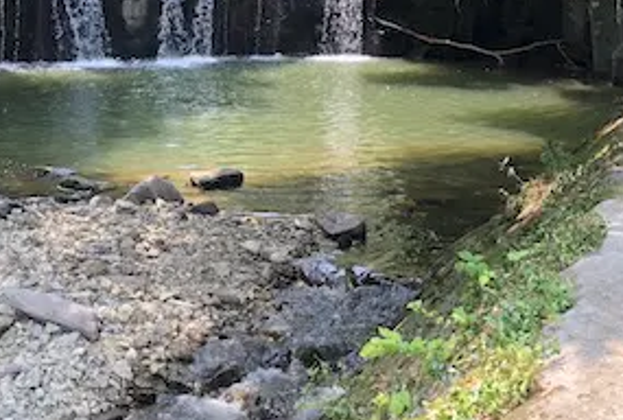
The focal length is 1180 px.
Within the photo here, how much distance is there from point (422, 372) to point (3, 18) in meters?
17.2

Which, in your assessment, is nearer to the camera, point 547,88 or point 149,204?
point 149,204

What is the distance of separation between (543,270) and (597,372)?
3.98 ft

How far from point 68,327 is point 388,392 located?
7.43 feet

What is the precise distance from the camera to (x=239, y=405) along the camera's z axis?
588 cm

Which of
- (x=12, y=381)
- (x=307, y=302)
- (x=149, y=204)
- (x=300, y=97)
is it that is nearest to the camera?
(x=12, y=381)

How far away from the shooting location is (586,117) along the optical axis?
1517 centimetres

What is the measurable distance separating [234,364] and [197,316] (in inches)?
27.8

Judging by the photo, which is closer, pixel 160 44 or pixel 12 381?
pixel 12 381

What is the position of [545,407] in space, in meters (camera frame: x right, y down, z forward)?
(0.68, 0.58, 3.65)

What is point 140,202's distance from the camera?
9.72 metres

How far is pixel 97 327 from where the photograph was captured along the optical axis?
21.3 feet

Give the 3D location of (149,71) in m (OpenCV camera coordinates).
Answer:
(-2.69, -2.31, 19.49)

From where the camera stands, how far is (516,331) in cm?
429

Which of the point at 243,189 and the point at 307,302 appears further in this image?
the point at 243,189

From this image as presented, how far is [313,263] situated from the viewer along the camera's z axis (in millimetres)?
8225

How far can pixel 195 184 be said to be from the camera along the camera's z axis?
1065 centimetres

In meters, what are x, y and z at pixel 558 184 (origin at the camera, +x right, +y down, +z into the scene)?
(1.57, -0.17, 7.84)

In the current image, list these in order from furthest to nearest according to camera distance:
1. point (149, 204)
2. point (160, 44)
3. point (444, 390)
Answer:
point (160, 44) > point (149, 204) > point (444, 390)

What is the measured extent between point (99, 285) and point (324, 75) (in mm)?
12291

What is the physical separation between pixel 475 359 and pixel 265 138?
916 centimetres

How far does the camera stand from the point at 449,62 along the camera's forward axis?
21541 millimetres

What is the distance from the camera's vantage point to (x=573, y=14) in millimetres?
19111
